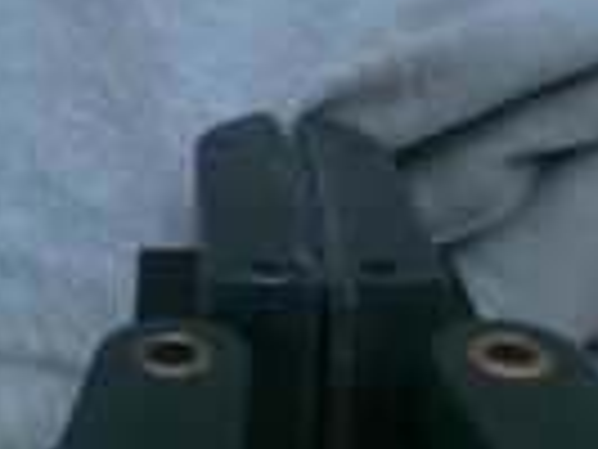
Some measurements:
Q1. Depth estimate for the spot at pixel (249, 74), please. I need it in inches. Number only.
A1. 5.9

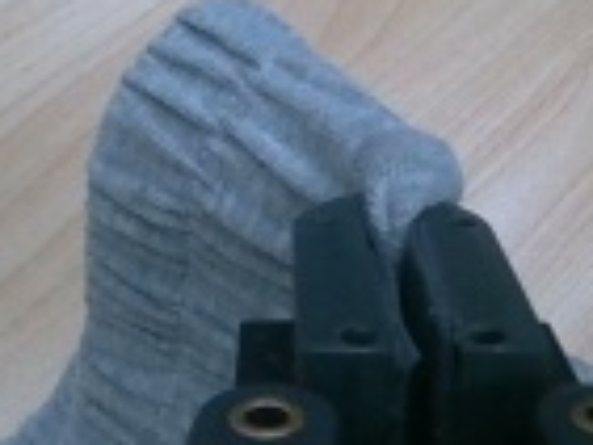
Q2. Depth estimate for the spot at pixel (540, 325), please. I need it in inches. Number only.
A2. 3.3

